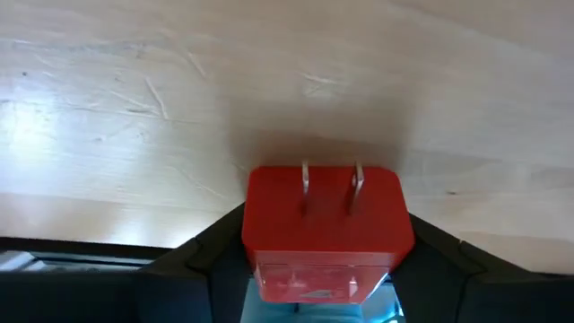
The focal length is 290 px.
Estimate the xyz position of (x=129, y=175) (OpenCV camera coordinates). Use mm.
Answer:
(-54, 4, 97)

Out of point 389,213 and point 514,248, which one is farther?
point 514,248

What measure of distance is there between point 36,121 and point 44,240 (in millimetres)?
97

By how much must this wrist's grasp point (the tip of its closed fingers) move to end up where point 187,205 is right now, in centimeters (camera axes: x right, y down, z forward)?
(-5.0, -0.3, 0.3)

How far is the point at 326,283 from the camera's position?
0.095 m

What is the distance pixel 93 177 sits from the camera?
0.098 metres

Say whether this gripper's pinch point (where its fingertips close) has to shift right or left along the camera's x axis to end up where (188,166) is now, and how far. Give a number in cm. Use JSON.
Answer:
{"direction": "left", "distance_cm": 4.2}

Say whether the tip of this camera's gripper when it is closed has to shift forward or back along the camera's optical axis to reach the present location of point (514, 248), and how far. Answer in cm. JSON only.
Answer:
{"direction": "forward", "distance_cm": 3.5}

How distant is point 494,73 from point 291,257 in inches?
2.62

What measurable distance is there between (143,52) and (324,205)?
0.059m

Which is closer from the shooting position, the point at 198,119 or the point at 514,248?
the point at 198,119

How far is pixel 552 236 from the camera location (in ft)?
0.435

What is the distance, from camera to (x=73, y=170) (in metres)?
0.095

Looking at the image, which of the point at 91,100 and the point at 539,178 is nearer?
the point at 91,100

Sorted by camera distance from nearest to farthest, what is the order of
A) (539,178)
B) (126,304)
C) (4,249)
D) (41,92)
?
(126,304) < (41,92) < (539,178) < (4,249)

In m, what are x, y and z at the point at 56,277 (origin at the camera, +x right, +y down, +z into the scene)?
(-0.028, 0.014, 0.035)

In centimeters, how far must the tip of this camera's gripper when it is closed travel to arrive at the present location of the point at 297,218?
3.0

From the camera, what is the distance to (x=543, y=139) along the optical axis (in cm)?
8.2

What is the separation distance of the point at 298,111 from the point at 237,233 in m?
0.037

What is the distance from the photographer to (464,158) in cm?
8.9

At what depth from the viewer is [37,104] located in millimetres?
73

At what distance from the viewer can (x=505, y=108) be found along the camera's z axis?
0.073 meters

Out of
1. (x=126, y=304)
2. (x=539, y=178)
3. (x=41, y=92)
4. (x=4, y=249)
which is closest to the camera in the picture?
(x=126, y=304)

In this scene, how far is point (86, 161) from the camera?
0.091 m

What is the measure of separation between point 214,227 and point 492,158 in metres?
0.086

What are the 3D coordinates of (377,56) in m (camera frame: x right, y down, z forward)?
(0.019, -0.023, 0.062)

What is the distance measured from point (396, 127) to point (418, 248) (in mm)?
33
